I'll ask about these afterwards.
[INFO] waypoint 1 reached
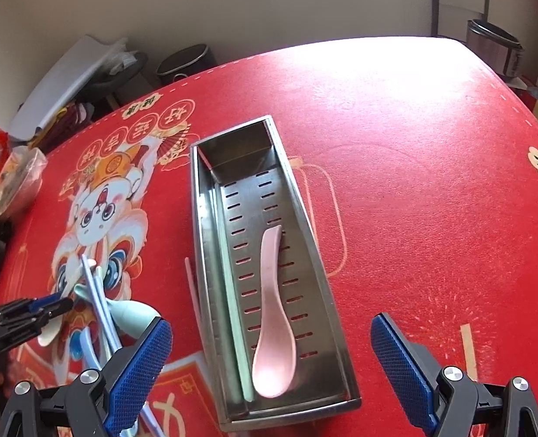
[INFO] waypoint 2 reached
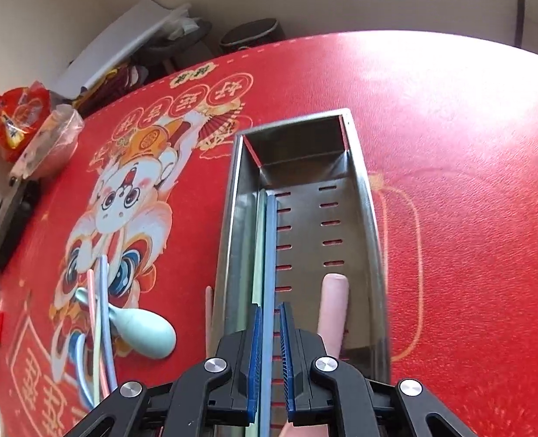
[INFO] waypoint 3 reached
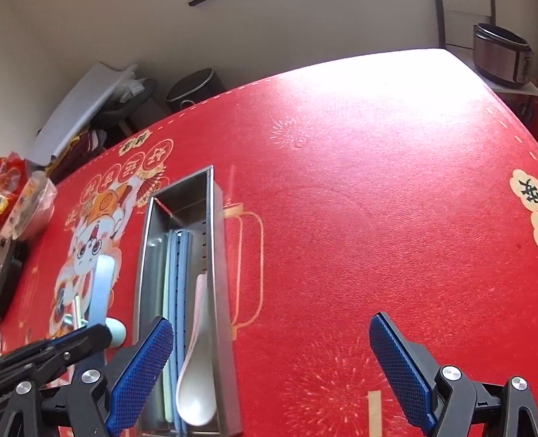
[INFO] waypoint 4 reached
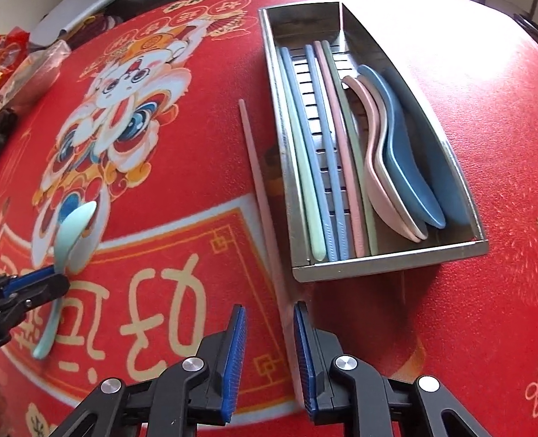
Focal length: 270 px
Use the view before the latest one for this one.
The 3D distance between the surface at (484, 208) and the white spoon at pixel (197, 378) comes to 30.9 centimeters.
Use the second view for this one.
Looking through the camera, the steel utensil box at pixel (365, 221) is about 14.5 centimeters away.
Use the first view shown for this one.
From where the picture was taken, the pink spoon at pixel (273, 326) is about 20.3 centimeters away.
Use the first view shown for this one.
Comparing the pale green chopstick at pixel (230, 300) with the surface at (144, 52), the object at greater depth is the surface at (144, 52).
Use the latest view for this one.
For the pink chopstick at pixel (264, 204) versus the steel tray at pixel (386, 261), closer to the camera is the steel tray.
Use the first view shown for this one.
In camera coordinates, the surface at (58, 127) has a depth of 66.1 centimeters.
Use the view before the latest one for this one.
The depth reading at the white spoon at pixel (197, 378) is 18.8 centimeters.
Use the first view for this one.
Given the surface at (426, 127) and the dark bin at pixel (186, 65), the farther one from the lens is the dark bin at pixel (186, 65).
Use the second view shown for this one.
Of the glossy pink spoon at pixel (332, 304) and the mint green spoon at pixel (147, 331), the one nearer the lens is the glossy pink spoon.
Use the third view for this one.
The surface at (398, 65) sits 38.2 centimeters from the camera.
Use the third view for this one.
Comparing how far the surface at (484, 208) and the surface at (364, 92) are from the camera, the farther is the surface at (364, 92).
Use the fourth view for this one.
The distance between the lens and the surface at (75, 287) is 17.5 centimeters.
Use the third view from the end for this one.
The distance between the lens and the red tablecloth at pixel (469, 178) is 17.5 centimeters.
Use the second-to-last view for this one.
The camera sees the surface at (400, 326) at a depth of 18.1 centimeters.
